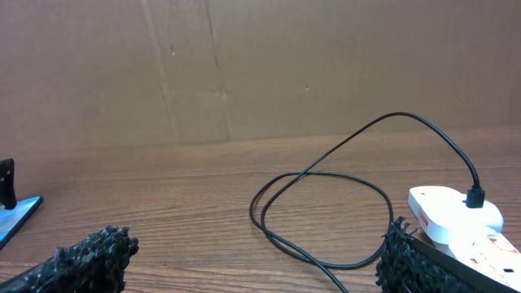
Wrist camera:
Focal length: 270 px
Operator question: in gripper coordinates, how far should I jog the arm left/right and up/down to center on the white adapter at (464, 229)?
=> Right 20.7 centimetres / down 11.5 centimetres.
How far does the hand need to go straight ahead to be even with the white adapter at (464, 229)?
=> ~13.4 centimetres.
